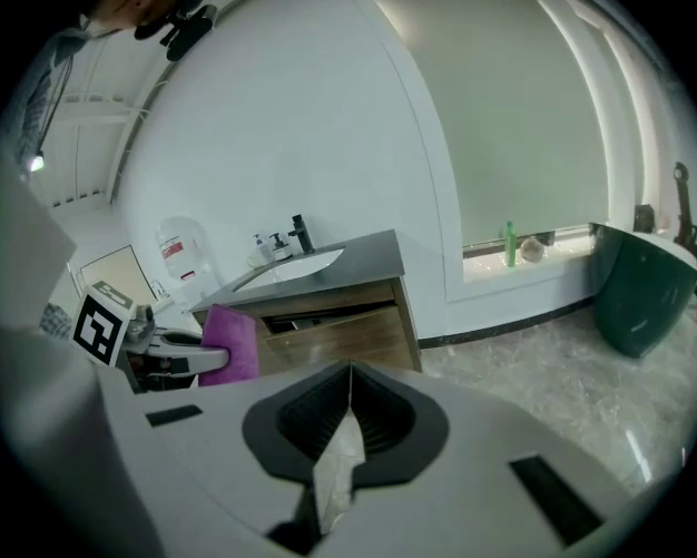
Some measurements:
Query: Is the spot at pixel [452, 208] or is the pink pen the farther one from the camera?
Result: No pink pen in view, so I can't say.
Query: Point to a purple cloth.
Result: [228, 343]
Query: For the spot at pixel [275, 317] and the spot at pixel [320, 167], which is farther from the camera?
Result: the spot at pixel [320, 167]
